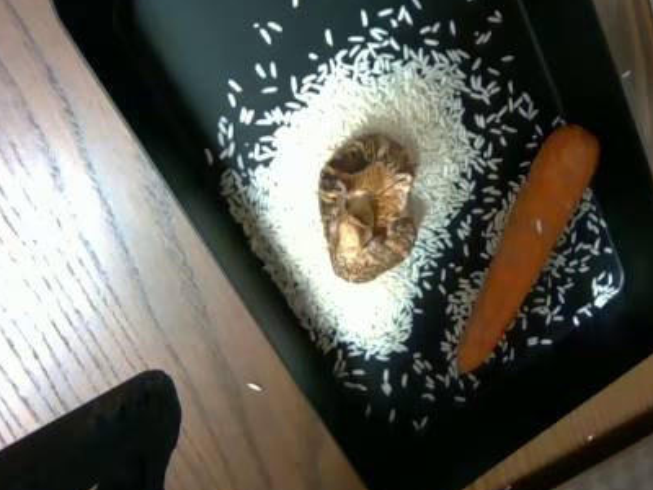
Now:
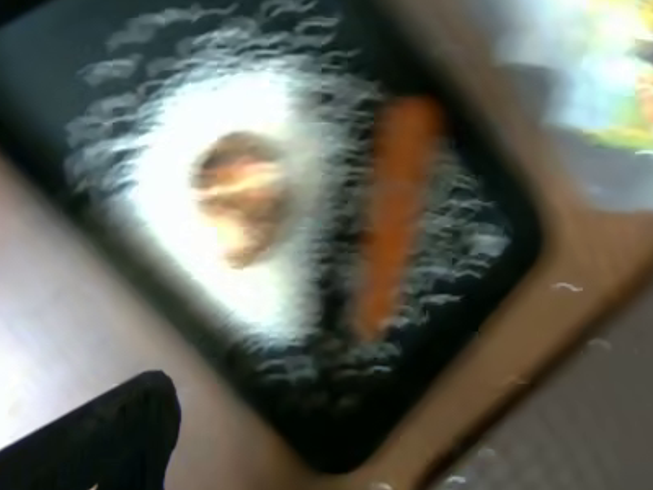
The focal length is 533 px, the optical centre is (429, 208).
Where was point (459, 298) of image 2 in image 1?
[550, 342]
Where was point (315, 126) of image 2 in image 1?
[458, 136]
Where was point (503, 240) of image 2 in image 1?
[619, 294]
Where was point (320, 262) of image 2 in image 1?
[430, 281]
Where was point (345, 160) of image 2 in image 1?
[481, 179]
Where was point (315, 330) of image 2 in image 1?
[406, 349]
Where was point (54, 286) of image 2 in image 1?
[164, 254]
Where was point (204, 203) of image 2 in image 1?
[329, 205]
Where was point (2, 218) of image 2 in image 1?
[127, 175]
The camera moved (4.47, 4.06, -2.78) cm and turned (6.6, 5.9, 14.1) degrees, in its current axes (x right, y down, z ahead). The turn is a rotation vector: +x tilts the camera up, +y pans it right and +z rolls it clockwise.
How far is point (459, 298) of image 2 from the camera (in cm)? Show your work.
Same point in image 1: (550, 342)
Lens distortion: small
With the camera's turn undone = (550, 342) rotated by (-6.6, -5.9, -14.1) degrees = (534, 378)
Shift in y = 378 - 298 = 80 px
Pixels from centre = 378 - 208 = 170 px
Depth = (focal length * move down - pixels from centre * move ahead) / shift = (533 * 4.06 - 170 * (-2.78)) / 80 = (2163.98 - (-472.6)) / 80 = 2636.58 / 80 = 33.0 cm
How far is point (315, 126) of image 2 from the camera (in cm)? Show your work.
Same point in image 1: (458, 136)
Lens distortion: small
With the camera's turn undone = (458, 136) rotated by (-6.6, -5.9, -14.1) degrees = (393, 199)
Shift in x = 393 - 315 = 78 px
Pixels from centre = 393 - 429 = -36 px
Depth = (focal length * move right - pixels from centre * move ahead) / shift = (533 * 4.47 - (-36) * (-2.78)) / 78 = (2382.51 - 100.08) / 78 = 2282.43 / 78 = 29.3 cm
